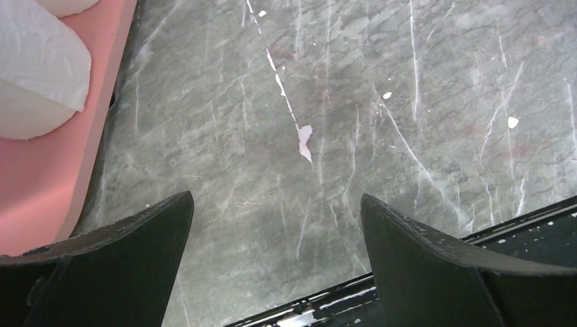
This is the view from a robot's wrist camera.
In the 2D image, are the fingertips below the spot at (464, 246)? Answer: no
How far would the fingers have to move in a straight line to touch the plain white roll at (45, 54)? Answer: 203 millimeters
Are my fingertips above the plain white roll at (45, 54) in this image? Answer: no
